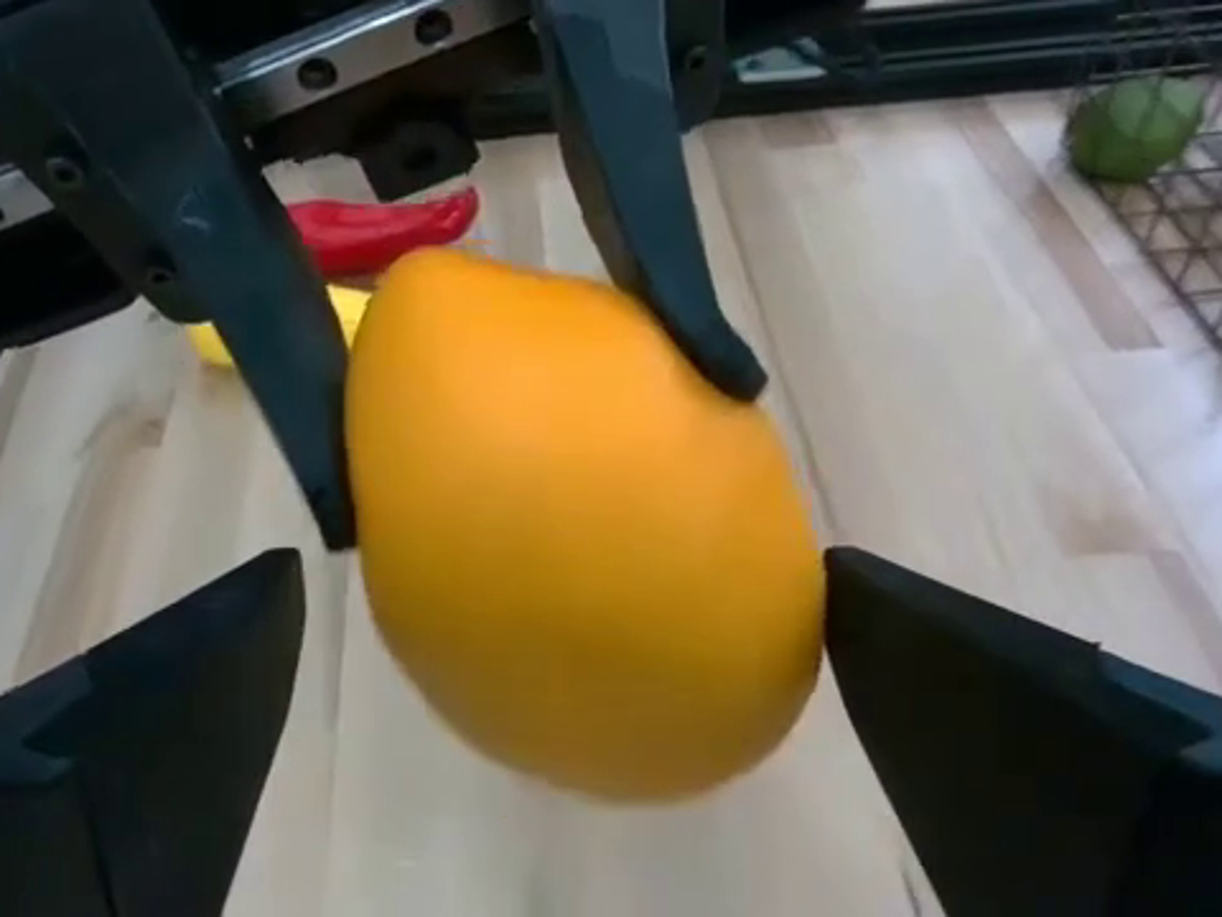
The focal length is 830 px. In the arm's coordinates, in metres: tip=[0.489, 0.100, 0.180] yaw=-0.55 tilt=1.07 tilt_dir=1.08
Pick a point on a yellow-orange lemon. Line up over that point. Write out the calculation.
Yellow-orange lemon: at (594, 564)
Spot straight below the gripper: (584, 593)
Error right in the picture: about 0.001 m
Error up in the picture: about -0.011 m (as if seen from straight overhead; perspective puts the point's pixel above the landing spot)
Picture right, in the arm's axes = (cos(yaw), sin(yaw)) = (cos(-0.55), sin(-0.55)) = (0.853, -0.523)
Picture up, in the arm's axes = (-sin(yaw), cos(yaw)) = (0.523, 0.853)
Move = error right * picture right + error up * picture up = 0.001 * (0.853, -0.523) + (-0.011) * (0.523, 0.853) = (-0.005, -0.010) m
Goal = tip + move = (0.489, 0.100) + (-0.005, -0.010) = (0.484, 0.090) m
Length of the move = sqrt((-0.005)^2 + (-0.010)^2) = 0.011 m
Lined up to begin with (within 0.02 m)? 0.011 < 0.02, so yes
